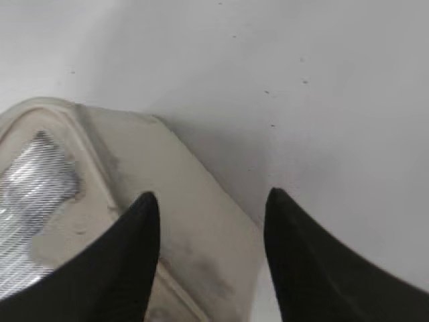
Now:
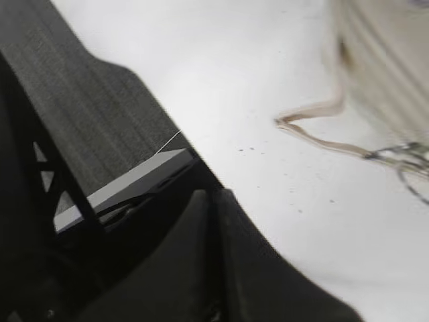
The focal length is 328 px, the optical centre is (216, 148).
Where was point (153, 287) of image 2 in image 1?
on the gripper
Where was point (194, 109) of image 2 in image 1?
out of view
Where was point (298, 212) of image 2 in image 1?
out of view
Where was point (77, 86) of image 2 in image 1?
out of view
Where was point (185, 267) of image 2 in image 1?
on the gripper
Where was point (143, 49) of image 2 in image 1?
out of view
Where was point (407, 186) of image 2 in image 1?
out of view
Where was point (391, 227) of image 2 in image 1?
out of view
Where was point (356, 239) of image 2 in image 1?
out of view
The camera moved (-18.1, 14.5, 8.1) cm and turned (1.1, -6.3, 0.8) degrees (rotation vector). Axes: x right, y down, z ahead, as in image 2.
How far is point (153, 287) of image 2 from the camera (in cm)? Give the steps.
In image 1: it moves with the camera, so can't triangulate
Depth by eye: about 6.5 cm
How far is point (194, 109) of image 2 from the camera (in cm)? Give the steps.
In image 1: out of view, so can't triangulate
Depth by eye: about 28.0 cm
